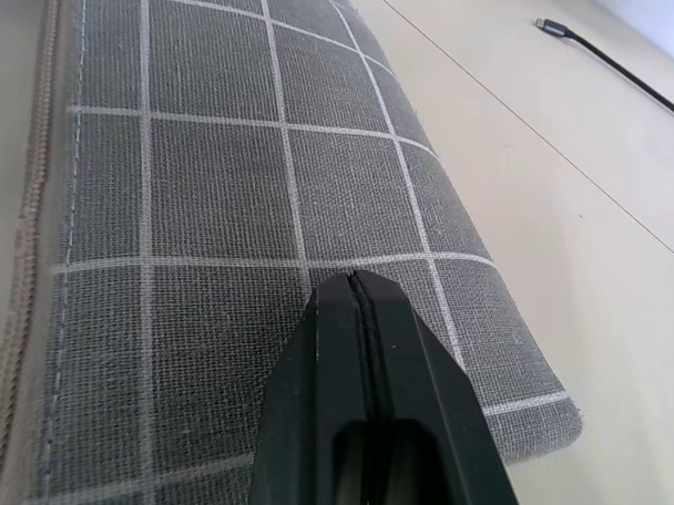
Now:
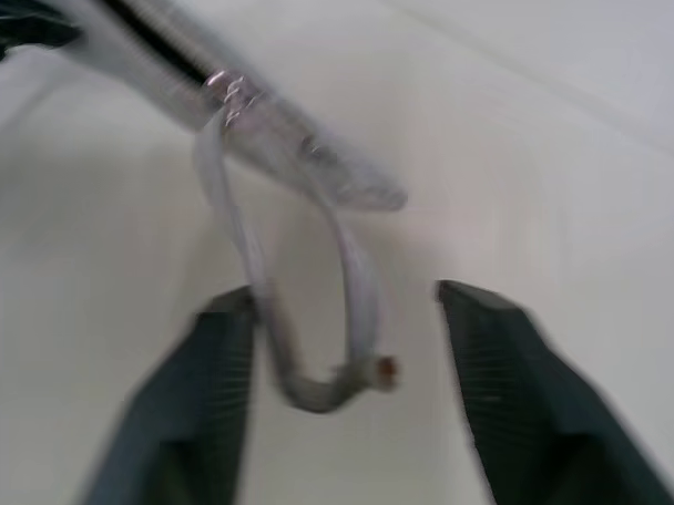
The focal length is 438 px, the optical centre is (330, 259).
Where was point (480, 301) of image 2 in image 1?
on the gripper
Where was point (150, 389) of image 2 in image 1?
on the gripper
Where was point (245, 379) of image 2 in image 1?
on the gripper
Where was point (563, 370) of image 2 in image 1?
on the gripper
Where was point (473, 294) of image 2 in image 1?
on the gripper
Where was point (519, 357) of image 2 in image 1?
on the gripper
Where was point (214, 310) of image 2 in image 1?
on the gripper
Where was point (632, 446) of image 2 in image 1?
on the gripper
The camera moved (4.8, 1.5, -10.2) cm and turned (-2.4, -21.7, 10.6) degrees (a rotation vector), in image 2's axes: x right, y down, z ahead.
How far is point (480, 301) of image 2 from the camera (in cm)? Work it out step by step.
Match in image 1: it moves with the camera, so can't triangulate
Depth by eye ≈ 8.3 cm
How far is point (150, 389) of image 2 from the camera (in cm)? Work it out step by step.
Match in image 1: it moves with the camera, so can't triangulate
Depth by eye ≈ 6.7 cm
